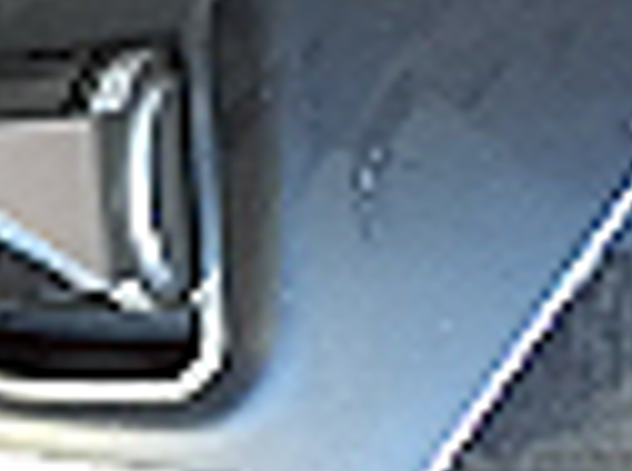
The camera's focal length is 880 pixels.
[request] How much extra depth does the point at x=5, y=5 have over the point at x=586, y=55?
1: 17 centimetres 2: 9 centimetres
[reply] 2: 9 centimetres
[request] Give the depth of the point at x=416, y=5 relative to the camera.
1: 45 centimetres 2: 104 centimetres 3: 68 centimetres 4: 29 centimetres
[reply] 1: 45 centimetres
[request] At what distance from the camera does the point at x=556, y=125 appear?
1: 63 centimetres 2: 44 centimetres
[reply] 2: 44 centimetres
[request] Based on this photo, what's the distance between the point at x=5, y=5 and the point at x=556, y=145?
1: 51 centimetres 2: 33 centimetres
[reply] 2: 33 centimetres
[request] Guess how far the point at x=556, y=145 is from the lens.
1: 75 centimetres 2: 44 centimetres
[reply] 2: 44 centimetres
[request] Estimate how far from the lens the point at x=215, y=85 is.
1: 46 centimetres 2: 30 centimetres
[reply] 1: 46 centimetres
